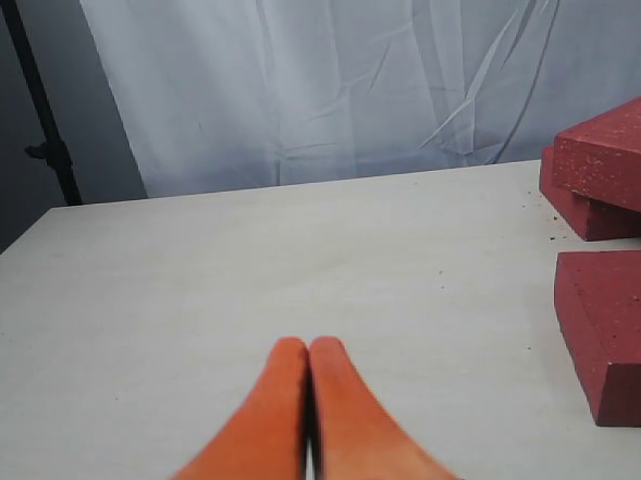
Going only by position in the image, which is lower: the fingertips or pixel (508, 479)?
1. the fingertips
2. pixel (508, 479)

2

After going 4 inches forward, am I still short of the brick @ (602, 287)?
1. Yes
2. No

1

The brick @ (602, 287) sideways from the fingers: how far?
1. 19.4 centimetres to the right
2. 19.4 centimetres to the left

1

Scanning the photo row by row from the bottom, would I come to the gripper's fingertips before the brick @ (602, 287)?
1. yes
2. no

1

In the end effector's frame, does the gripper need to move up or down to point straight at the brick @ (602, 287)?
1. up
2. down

2

